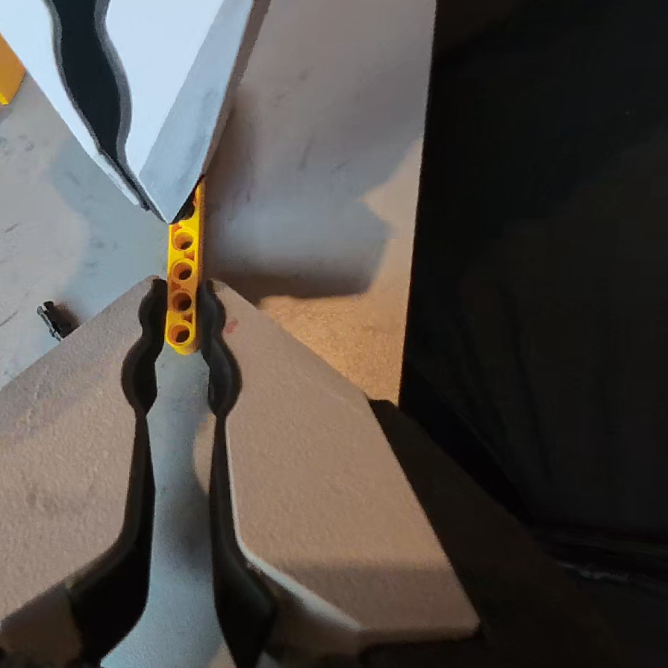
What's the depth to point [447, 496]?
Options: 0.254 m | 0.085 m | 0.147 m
0.085 m
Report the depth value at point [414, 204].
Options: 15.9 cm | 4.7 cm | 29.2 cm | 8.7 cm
15.9 cm
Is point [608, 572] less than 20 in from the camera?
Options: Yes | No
Yes
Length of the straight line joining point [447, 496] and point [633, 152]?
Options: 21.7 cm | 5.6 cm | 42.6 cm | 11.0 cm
21.7 cm
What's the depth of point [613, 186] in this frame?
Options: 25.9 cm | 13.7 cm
25.9 cm
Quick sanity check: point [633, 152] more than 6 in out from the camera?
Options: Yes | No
Yes
